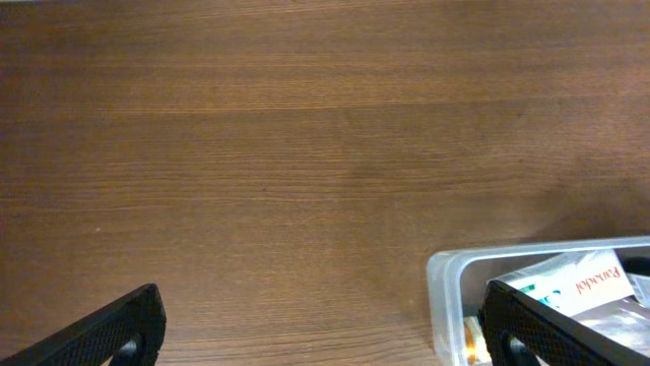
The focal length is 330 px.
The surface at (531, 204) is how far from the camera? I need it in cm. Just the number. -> 35.8
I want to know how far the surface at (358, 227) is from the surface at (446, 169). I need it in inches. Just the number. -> 4.6
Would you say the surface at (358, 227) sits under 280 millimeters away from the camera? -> no
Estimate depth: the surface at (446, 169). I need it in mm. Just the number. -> 364
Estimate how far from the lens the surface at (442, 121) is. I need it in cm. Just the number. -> 37.0
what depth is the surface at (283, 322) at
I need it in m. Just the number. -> 0.346
